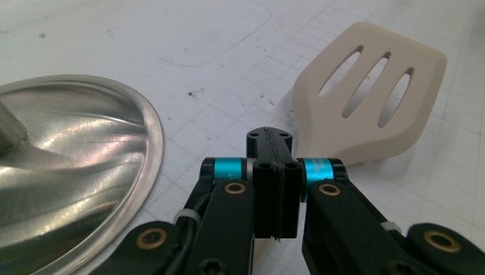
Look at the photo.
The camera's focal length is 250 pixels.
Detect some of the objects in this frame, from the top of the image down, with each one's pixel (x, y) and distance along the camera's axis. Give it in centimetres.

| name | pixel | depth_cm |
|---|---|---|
| beige slotted spatula | [324, 131] | 14.8 |
| metal pot lid | [85, 155] | 13.8 |

